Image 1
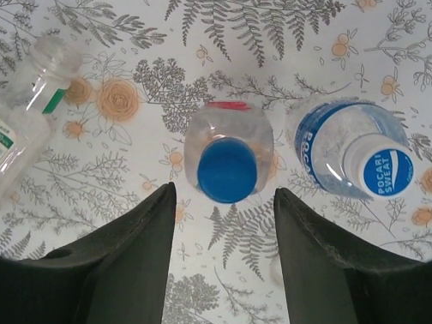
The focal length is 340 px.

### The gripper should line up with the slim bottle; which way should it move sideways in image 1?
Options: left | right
left

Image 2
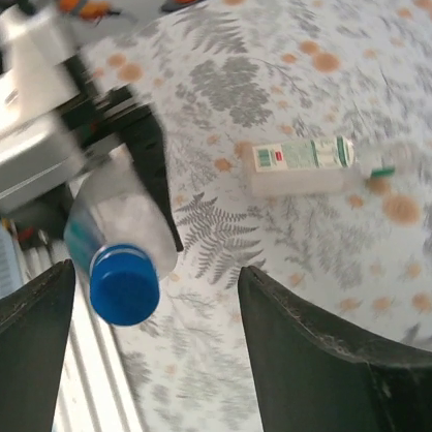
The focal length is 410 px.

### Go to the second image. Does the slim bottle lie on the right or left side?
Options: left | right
left

